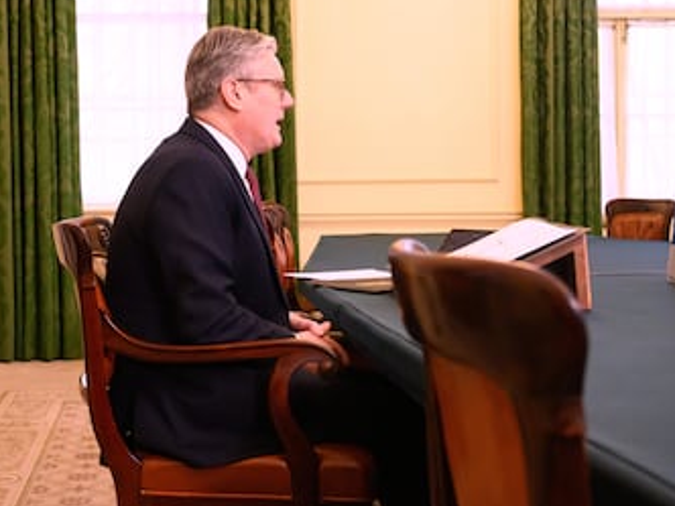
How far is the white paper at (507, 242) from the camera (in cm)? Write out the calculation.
Edges: (452, 253), (578, 230)
Physical size ≈ 24.9 cm
Size in the image = √((578 - 452)² + (253 - 230)²) = 128 px
Focal length ≈ 1240 px
Depth = focal length · physical size / size in the image = 1240 · 24.9 / 128 = 241.2 cm
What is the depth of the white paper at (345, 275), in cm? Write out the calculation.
Edges: (288, 275), (389, 271)
Physical size ≈ 24.4 cm
Size in the image = √((389 - 288)² + (275 - 271)²) = 101 px
Depth = focal length · physical size / size in the image = 1240 · 24.4 / 101 = 299.6 cm
